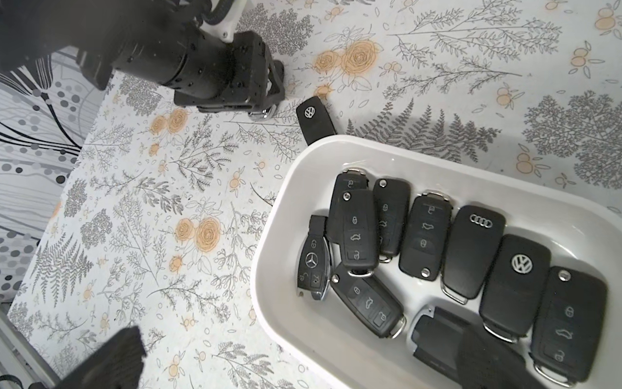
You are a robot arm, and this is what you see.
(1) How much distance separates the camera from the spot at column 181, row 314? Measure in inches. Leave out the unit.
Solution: 15.4
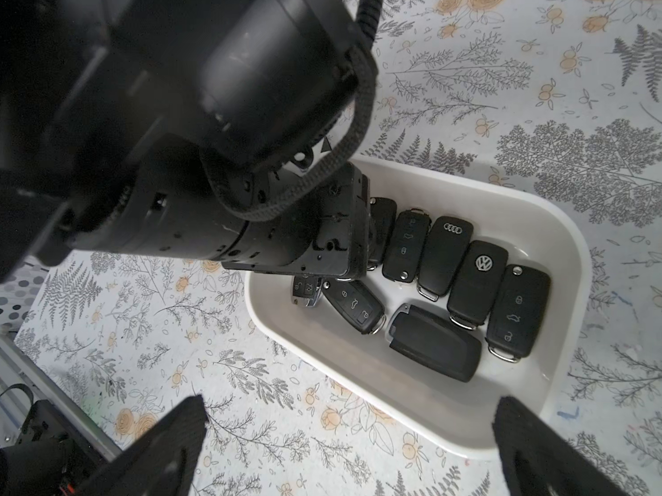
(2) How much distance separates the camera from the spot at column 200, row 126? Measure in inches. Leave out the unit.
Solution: 3.7
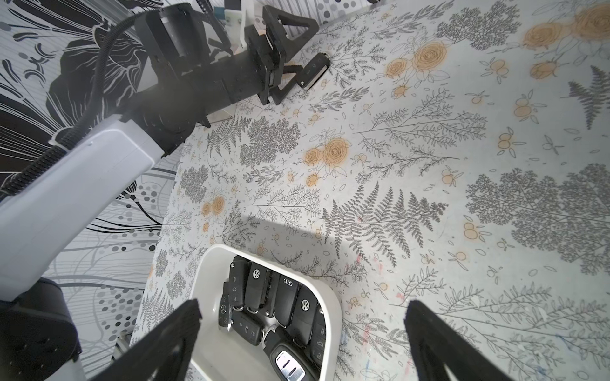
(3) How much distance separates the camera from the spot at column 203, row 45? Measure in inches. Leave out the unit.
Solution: 11.4
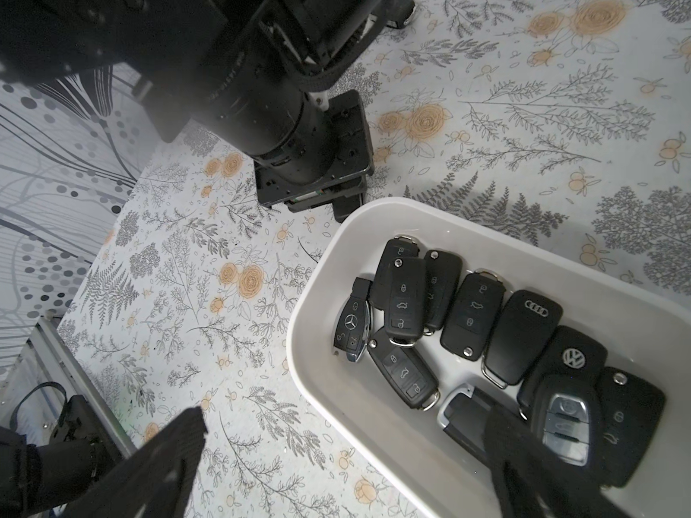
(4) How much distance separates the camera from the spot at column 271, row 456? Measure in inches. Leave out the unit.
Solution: 11.2
